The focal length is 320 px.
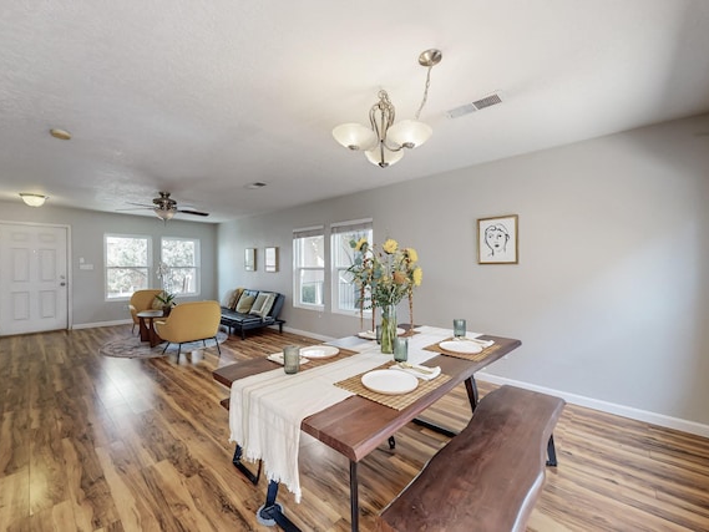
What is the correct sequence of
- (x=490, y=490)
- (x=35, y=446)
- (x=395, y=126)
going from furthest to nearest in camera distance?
(x=35, y=446)
(x=395, y=126)
(x=490, y=490)

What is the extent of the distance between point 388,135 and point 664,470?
269 cm

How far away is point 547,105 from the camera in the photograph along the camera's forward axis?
7.27ft

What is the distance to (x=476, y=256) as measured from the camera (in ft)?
11.5

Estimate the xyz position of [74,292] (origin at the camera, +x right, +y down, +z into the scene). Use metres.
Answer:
(-5.43, 0.51, 6.11)

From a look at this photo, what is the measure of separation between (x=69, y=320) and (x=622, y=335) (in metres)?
8.44

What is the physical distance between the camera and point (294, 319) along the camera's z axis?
19.0 feet

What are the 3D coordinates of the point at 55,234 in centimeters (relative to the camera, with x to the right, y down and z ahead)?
(-563, -59, 593)

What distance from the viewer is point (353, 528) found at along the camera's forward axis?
126cm

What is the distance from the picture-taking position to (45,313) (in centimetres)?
583

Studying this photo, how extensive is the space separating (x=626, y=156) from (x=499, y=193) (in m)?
1.02

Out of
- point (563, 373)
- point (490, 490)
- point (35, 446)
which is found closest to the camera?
point (490, 490)

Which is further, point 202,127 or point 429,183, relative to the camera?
point 429,183

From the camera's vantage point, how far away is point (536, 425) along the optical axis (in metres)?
1.65

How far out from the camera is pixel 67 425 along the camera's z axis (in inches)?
99.4

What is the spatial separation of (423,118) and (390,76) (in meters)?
0.61

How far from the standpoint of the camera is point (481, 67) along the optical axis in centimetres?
179

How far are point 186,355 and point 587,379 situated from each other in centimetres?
473

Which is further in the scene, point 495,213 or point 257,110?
point 495,213

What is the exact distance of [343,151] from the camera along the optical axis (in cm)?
305

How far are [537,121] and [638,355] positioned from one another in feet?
6.75

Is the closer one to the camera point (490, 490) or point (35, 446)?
point (490, 490)

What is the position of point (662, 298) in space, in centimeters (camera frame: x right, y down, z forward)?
(241, 25, 250)
